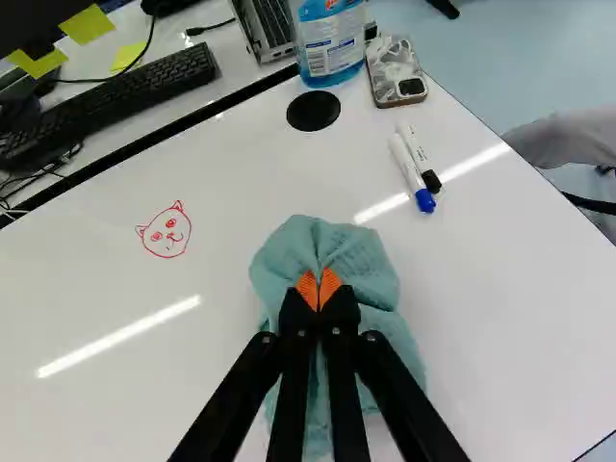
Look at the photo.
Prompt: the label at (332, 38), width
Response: The label at (332, 38) is approximately 8.9 centimeters in width.

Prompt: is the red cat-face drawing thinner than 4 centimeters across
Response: no

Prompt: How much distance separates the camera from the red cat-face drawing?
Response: The red cat-face drawing sits 33.0 centimeters from the camera.

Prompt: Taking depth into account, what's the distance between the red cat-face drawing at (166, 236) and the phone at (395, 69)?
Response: The distance of the red cat-face drawing at (166, 236) from the phone at (395, 69) is about 44.1 centimeters.

